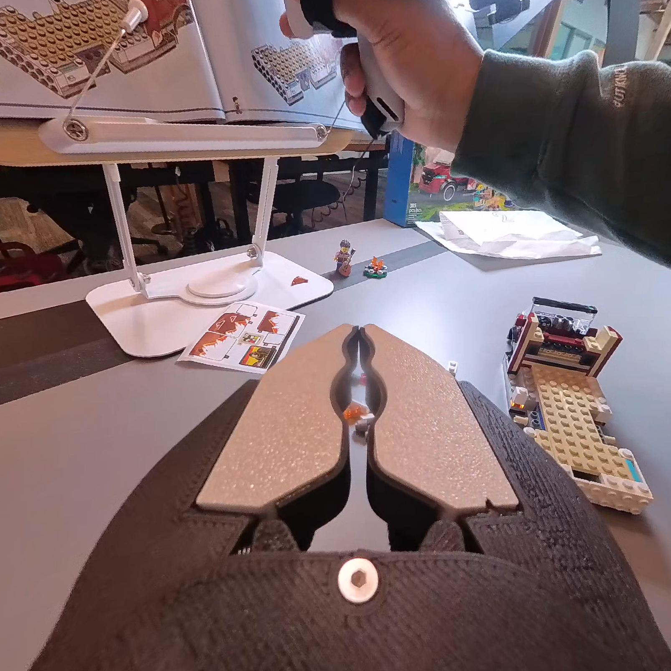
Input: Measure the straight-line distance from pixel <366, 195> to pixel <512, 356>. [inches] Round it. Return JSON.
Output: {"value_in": 85}
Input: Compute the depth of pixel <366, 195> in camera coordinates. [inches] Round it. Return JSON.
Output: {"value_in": 88}
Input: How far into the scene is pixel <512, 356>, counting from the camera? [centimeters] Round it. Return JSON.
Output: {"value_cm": 27}
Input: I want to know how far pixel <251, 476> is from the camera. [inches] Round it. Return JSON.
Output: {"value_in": 3}
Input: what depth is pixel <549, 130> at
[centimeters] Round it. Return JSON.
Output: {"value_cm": 21}
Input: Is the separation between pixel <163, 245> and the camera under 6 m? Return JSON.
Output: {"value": true}
